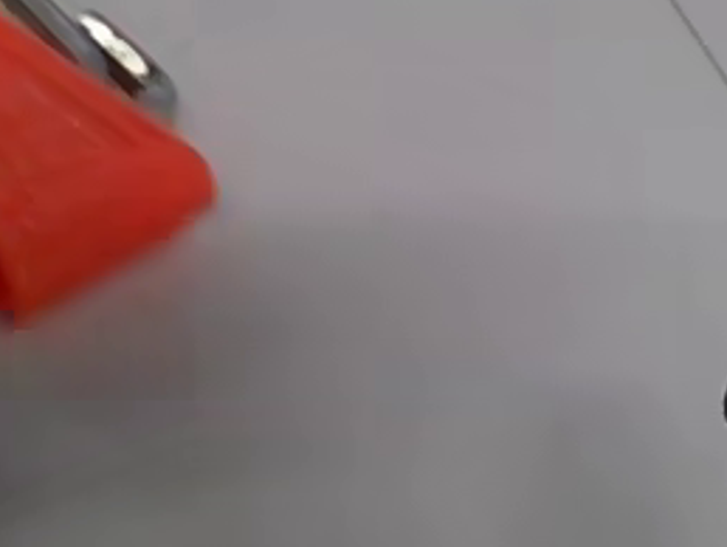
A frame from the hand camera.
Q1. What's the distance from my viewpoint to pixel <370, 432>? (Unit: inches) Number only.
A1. 5.0

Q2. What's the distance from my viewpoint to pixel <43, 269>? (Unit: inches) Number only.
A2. 4.6

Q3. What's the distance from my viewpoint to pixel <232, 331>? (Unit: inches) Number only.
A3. 5.0

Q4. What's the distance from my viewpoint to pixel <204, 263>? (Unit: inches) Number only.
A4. 5.2

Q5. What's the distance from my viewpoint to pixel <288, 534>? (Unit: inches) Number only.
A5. 4.5

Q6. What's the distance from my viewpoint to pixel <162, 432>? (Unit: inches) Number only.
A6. 4.5

